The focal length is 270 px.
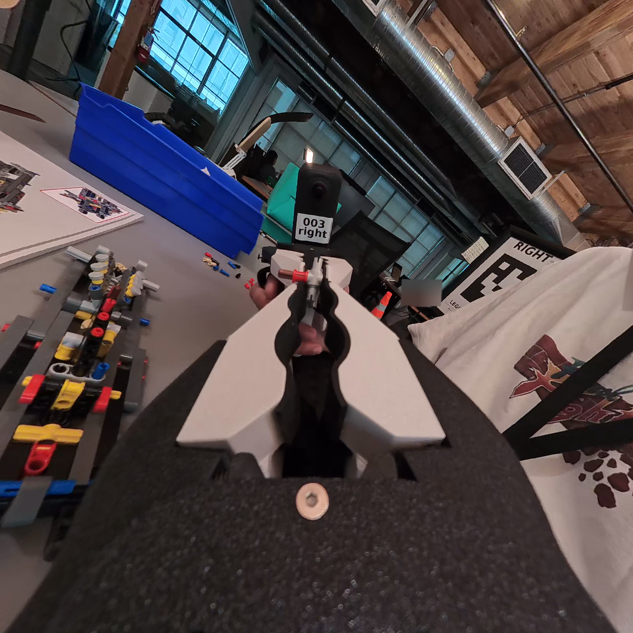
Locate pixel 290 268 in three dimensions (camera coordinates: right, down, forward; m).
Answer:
(-0.018, -0.033, 0.183)

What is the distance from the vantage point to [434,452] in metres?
0.062

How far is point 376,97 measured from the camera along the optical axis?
4.468m

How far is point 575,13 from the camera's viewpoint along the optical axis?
7.539ft

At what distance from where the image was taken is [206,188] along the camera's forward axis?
0.427 metres

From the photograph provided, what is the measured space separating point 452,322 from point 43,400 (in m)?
0.487

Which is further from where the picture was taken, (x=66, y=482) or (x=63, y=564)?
(x=66, y=482)

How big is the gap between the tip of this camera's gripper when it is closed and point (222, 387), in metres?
0.087

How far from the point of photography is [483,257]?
0.749 m

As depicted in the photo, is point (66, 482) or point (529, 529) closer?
point (529, 529)

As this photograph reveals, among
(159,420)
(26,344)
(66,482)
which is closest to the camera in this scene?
(159,420)

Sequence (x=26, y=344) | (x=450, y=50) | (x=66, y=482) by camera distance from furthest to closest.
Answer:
1. (x=450, y=50)
2. (x=26, y=344)
3. (x=66, y=482)

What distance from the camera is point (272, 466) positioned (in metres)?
0.199

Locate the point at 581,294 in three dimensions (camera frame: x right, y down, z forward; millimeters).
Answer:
(310, -26, 311)

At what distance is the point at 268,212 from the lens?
1.319m

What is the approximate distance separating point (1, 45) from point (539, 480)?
560.0 cm

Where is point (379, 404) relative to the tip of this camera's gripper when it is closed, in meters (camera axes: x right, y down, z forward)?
(0.017, 0.039, -0.080)

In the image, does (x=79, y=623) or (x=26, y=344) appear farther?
(x=26, y=344)

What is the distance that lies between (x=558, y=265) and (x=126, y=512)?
0.500m

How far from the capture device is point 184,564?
4.2 centimetres

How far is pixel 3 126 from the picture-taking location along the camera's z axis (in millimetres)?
344

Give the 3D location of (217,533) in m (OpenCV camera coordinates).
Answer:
(-0.017, 0.037, 0.045)

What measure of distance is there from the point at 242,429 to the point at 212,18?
7.585 metres

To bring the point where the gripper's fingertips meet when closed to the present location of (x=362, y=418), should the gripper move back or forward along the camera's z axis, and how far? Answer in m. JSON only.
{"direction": "back", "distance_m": 0.084}

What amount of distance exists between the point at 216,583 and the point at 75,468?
132 mm

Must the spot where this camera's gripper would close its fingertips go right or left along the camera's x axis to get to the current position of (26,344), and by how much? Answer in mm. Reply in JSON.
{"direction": "left", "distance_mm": 170}

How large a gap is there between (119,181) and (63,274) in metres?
0.273
